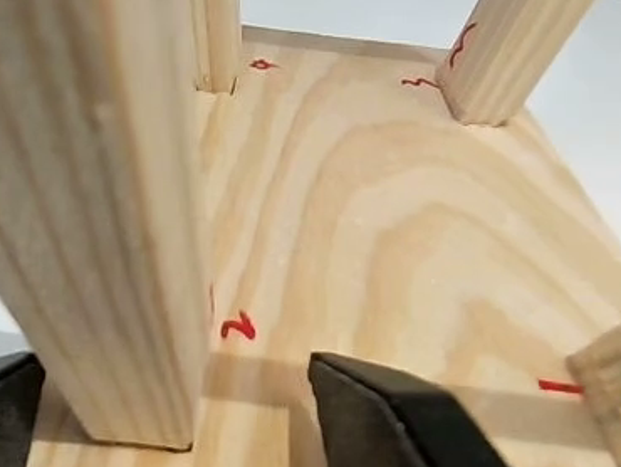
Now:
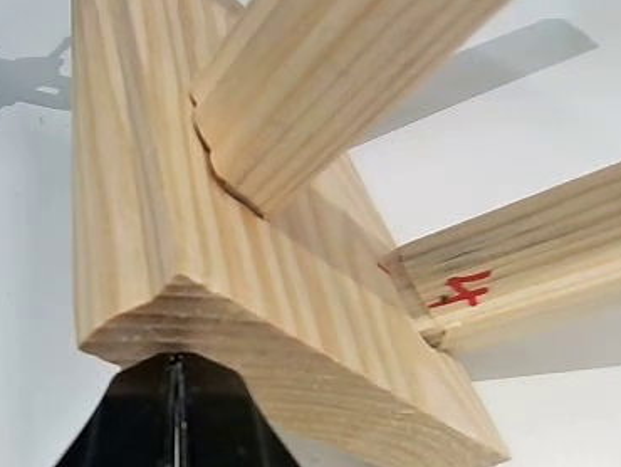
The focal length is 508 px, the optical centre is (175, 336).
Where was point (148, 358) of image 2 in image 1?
on the gripper
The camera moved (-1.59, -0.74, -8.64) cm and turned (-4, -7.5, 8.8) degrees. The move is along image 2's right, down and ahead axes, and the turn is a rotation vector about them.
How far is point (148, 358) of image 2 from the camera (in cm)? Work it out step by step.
Match in image 1: it moves with the camera, so can't triangulate
Estimated depth: about 9.4 cm
